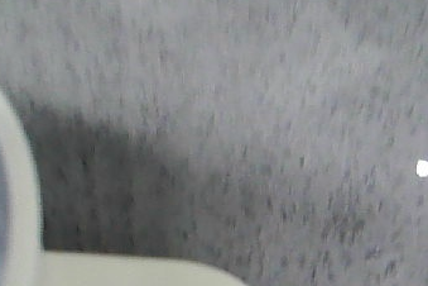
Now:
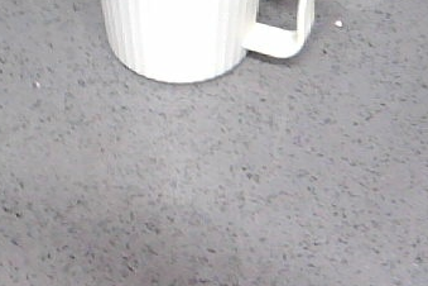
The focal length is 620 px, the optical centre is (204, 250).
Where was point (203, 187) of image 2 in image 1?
out of view
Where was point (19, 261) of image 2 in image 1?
out of view
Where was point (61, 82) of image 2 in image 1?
out of view
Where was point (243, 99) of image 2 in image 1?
out of view
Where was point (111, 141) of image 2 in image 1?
out of view
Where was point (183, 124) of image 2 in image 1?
out of view
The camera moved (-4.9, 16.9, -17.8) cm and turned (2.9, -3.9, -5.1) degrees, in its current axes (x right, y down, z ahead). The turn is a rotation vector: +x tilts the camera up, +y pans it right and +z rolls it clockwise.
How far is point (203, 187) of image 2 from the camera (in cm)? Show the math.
Match in image 1: out of view, so can't triangulate
Depth by eye: about 27.7 cm
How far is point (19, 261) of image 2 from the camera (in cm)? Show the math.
Match in image 1: out of view, so can't triangulate
Depth by eye: about 25.4 cm
